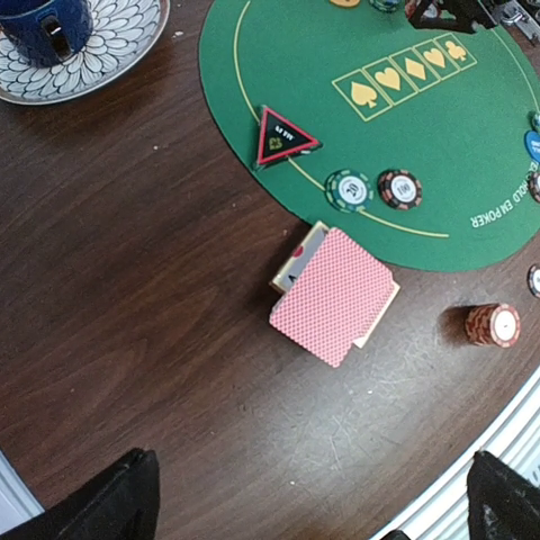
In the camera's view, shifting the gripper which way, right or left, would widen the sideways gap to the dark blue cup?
right
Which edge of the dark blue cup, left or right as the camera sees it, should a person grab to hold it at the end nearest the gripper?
right
